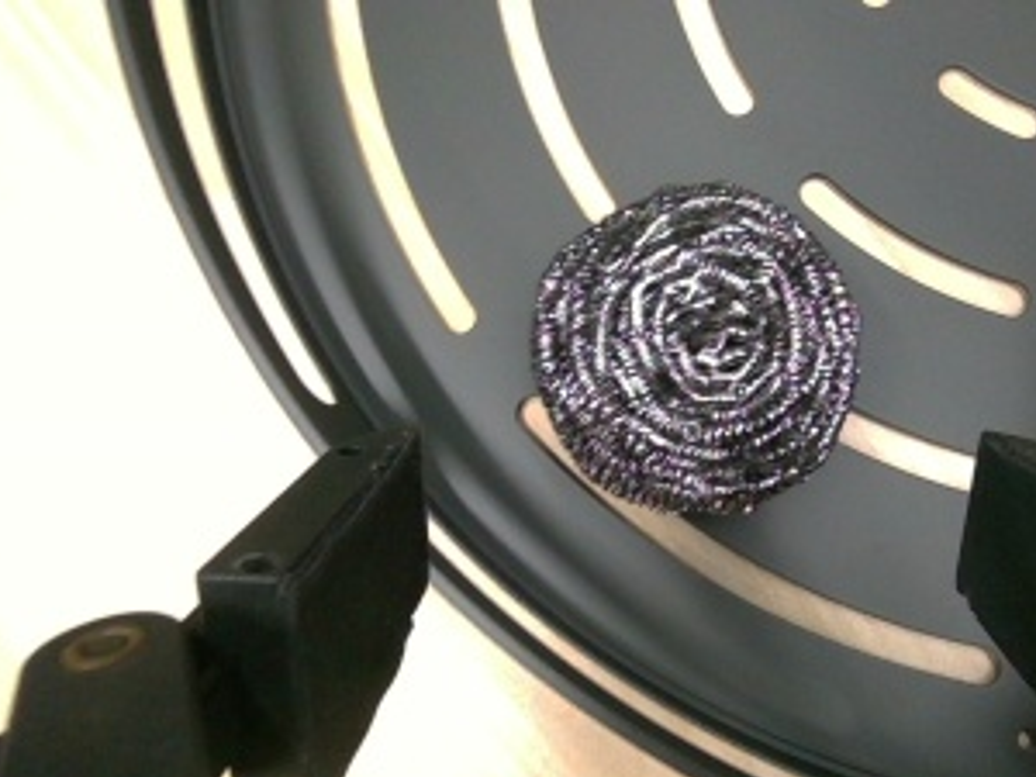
<question>open gripper how much for the round steel-wool scrubber?
[A] 5.8 centimeters
[B] 12.7 centimeters
[C] 4.0 centimeters
[D] 8.6 centimeters</question>
<answer>A</answer>
<question>i need the depth for the round steel-wool scrubber
[A] 13.1 centimeters
[B] 19.2 centimeters</question>
<answer>A</answer>
